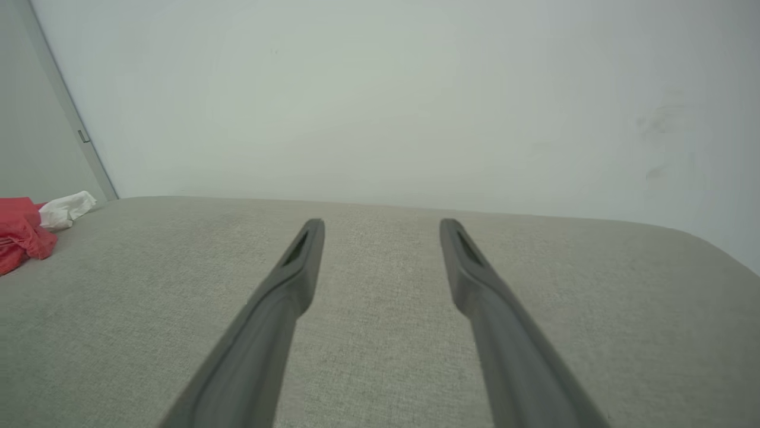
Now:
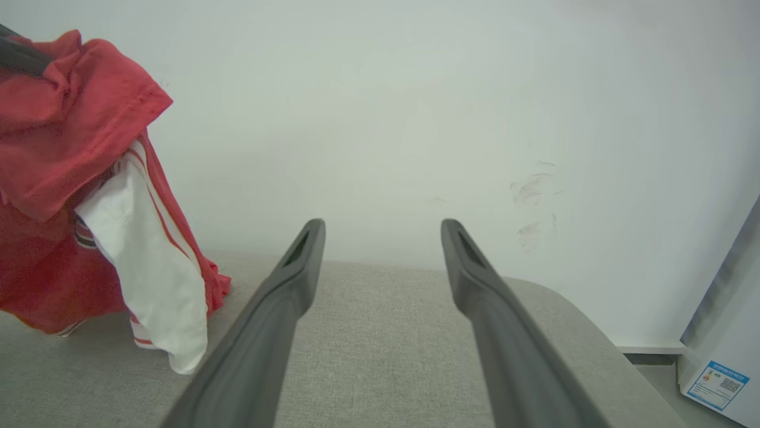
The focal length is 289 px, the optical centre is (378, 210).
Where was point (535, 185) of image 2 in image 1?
[667, 119]
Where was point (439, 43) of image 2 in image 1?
out of view
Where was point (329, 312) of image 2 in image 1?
hidden
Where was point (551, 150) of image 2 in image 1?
[688, 75]
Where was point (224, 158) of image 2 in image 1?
[328, 119]
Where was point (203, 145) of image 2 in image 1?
[310, 109]
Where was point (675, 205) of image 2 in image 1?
out of view
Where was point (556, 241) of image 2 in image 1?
[690, 185]
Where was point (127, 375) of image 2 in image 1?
hidden
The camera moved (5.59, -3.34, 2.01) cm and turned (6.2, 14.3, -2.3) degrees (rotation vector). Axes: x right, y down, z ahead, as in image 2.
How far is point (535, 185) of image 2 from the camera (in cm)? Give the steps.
Same point in image 1: (667, 119)
Lens distortion: too large to triangulate
Depth ≈ 60.1 cm
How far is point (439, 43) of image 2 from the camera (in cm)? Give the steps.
Same point in image 1: out of view, so can't triangulate
Depth ≈ 51.8 cm
